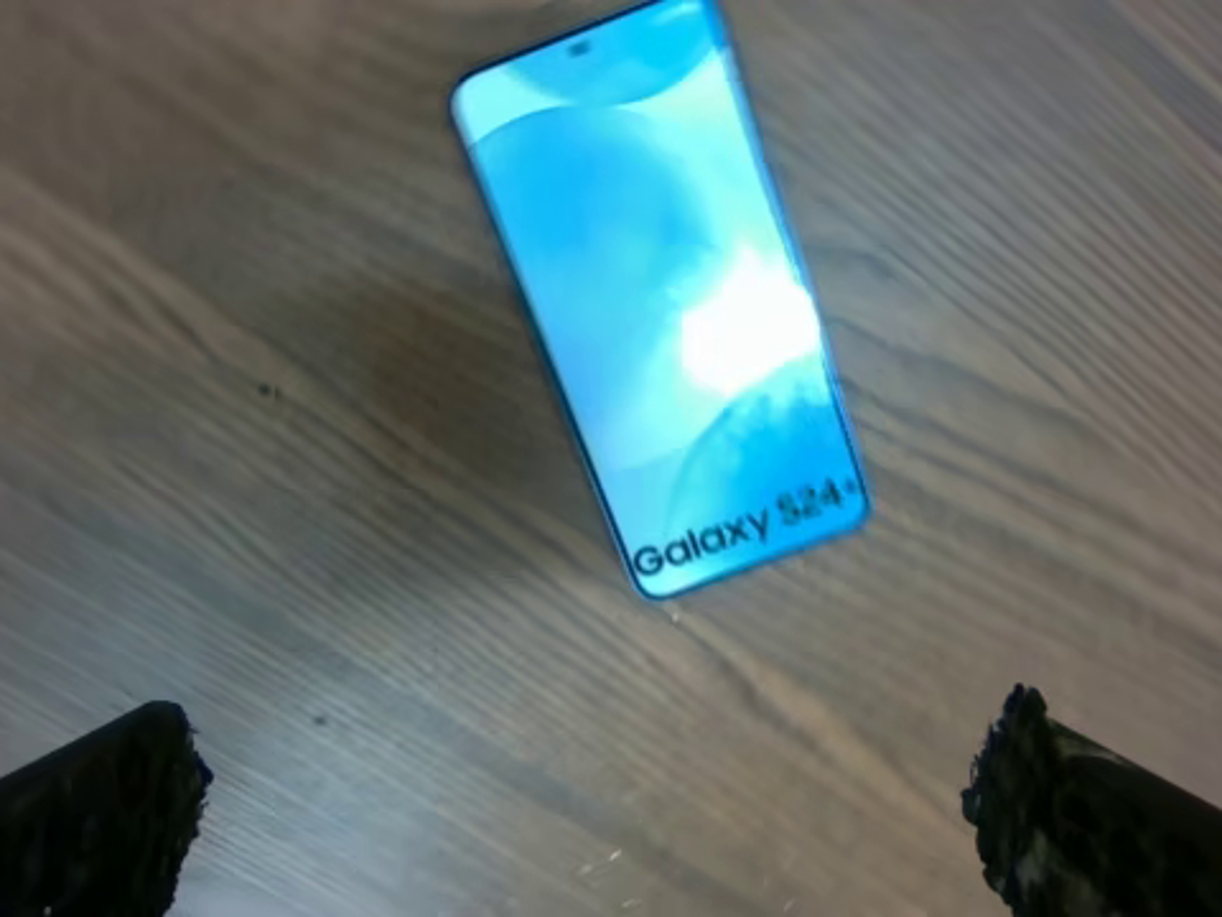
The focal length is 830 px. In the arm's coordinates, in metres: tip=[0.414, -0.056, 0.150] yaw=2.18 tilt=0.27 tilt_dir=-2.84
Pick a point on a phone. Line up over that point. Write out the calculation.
Phone: pixel (604, 123)
Spot straight below the gripper: (556, 466)
Error right in the image: about 0.013 m
Error up in the image: about 0.096 m
Image right, in the arm's axes = (cos(yaw), sin(yaw)) = (cos(2.18), sin(2.18)) = (-0.572, 0.820)
Image up, in the arm's axes = (-sin(yaw), cos(yaw)) = (-0.820, -0.572)
Move = error right * image right + error up * image up = 0.013 * (-0.572, 0.820) + 0.096 * (-0.820, -0.572) = (-0.086, -0.044) m
Goal = tip + move = (0.414, -0.056) + (-0.086, -0.044) = (0.328, -0.100) m
Distance to move = sqrt((-0.086)^2 + (-0.044)^2) = 0.097 m
Already lined up (within 0.02 m)? 0.097 >= 0.02, so no
